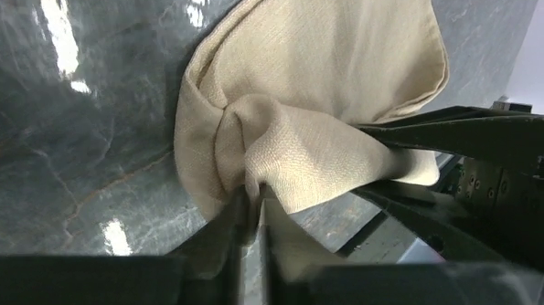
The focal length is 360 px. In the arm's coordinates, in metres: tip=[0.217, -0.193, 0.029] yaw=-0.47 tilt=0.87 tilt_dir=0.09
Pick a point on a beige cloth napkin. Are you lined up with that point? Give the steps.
Beige cloth napkin: pixel (331, 47)
Going straight down, the gripper lands at: (214, 172)
Gap right in the picture ≈ 0.079 m
Gap up in the picture ≈ 0.047 m
Picture right, in the arm's axes = (cos(yaw), sin(yaw)) = (cos(-0.47), sin(-0.47)) = (0.892, -0.453)
Picture up, in the arm's axes = (-sin(yaw), cos(yaw)) = (0.453, 0.892)
Move = gap right × picture right + gap up × picture up = 0.079 × (0.892, -0.453) + 0.047 × (0.453, 0.892) = (0.092, 0.006) m
New position = tip + move = (0.217, -0.193) + (0.092, 0.006) = (0.309, -0.187) m
Length of the move = √(0.092² + 0.006²) = 0.092 m
Lined up (within 0.02 m)? 0.092 ≥ 0.02, so no
